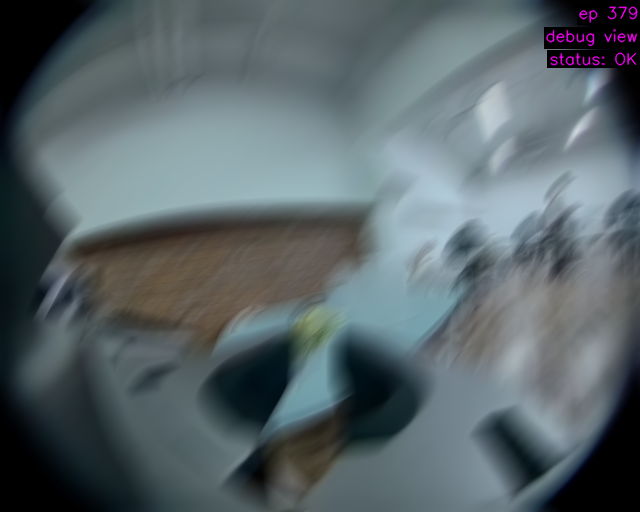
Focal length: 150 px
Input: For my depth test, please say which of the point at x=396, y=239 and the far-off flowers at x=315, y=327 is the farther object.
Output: the point at x=396, y=239
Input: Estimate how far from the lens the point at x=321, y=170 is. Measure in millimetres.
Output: 1080 mm
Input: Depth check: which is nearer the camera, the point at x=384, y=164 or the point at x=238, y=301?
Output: the point at x=238, y=301
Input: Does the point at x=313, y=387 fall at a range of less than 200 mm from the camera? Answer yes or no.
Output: no
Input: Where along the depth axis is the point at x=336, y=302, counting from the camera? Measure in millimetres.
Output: 918 mm
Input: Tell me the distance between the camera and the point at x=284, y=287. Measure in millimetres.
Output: 1001 mm
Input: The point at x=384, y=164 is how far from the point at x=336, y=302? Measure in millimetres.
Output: 1176 mm
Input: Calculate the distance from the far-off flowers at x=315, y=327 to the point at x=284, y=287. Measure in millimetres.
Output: 582 mm
